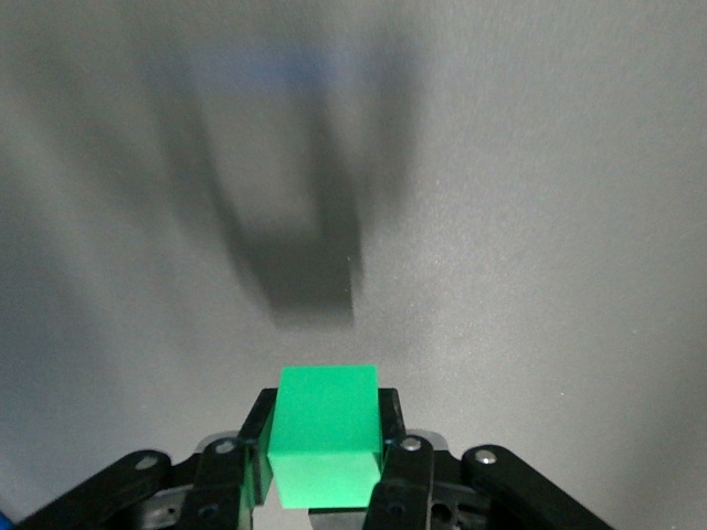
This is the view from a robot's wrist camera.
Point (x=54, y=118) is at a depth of 0.146 m.
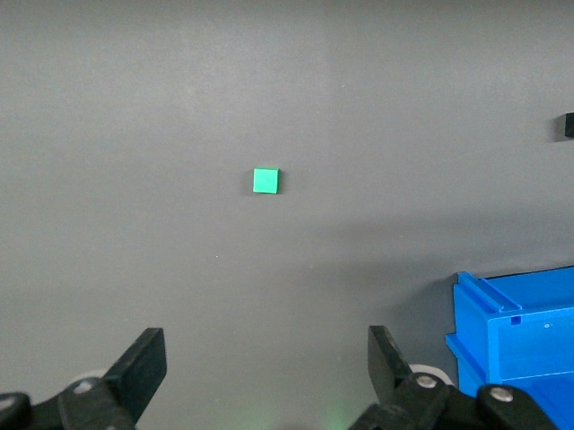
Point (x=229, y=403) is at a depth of 0.656 m.
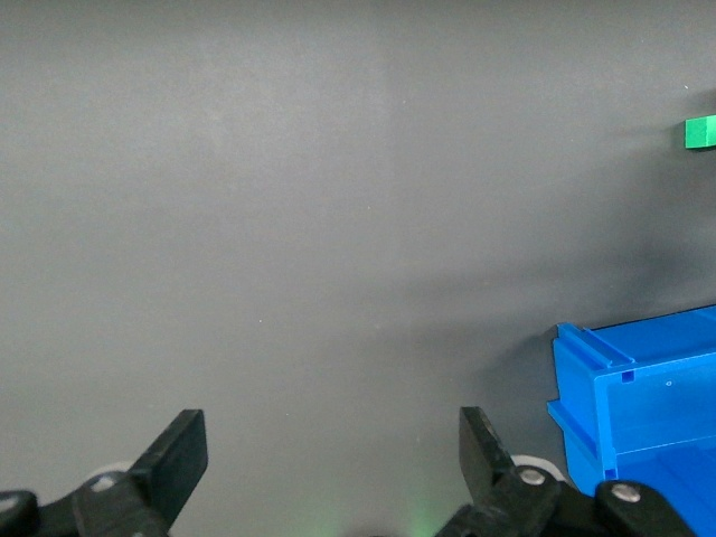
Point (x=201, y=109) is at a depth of 0.530 m.
